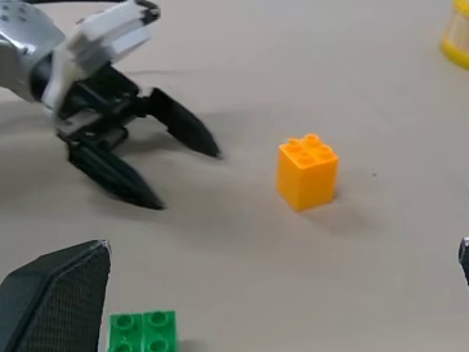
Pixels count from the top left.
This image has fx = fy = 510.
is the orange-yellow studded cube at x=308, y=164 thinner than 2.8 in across yes
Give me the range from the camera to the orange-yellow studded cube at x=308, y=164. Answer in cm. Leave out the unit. 33.5
